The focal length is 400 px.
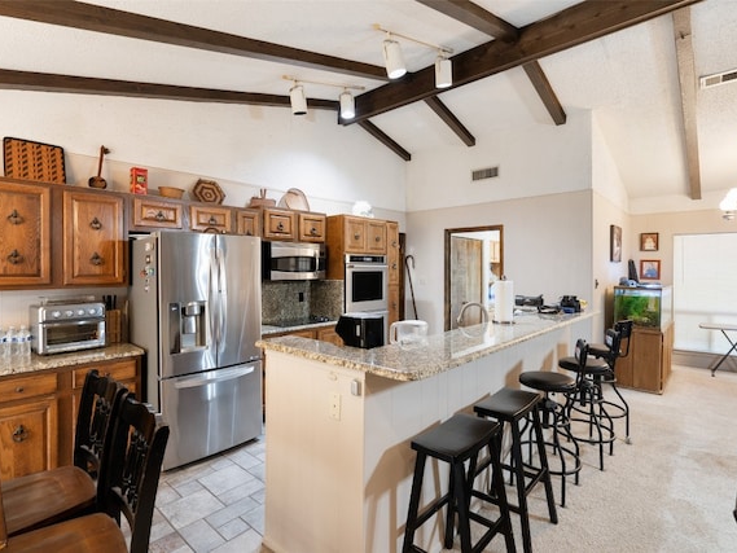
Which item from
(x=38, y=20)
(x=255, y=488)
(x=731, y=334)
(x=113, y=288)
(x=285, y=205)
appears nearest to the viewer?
(x=38, y=20)

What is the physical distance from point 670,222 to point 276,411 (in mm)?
6912

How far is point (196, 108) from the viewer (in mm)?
4009

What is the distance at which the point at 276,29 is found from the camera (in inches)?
117

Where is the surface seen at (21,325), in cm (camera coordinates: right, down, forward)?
(-259, 37, 301)

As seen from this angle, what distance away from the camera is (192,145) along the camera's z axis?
3.99 metres

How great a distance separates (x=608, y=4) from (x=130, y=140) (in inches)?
166

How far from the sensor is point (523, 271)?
5.36 m

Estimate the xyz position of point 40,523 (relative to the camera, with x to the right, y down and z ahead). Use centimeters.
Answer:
(-126, 95, 155)

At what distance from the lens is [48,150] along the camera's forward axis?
3.05 metres

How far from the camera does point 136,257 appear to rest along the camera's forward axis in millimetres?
3181

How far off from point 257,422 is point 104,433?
71.9 inches

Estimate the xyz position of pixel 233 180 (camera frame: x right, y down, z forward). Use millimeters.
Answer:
(-1460, -1041, 4325)

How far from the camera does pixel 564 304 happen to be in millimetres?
3747

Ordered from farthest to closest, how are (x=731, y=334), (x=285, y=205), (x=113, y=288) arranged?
(x=731, y=334) > (x=285, y=205) > (x=113, y=288)

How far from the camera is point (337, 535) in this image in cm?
183

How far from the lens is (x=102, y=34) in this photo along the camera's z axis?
2656 millimetres

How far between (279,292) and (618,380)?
449 centimetres

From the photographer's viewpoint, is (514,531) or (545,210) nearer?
(514,531)

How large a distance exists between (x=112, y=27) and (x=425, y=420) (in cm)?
294

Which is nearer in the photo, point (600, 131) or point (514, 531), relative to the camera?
point (514, 531)

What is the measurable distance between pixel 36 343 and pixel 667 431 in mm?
5306

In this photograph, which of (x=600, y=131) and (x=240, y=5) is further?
(x=600, y=131)
